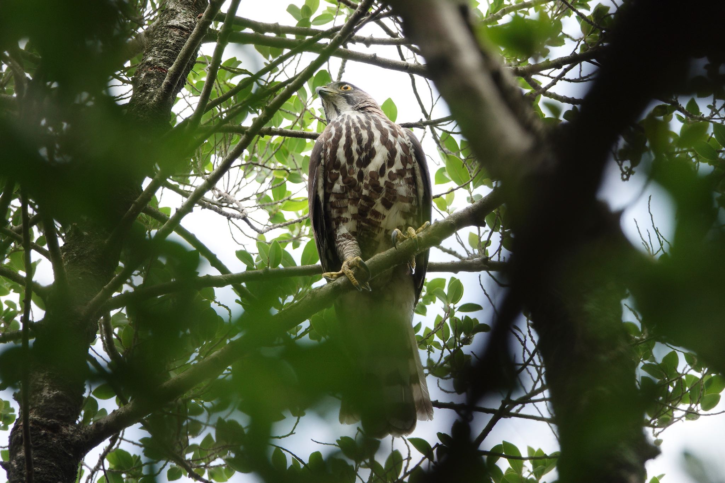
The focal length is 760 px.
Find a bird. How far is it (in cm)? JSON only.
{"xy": [359, 229], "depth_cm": 90.5}
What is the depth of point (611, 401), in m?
0.345
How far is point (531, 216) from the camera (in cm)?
33.0
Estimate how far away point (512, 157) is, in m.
0.340
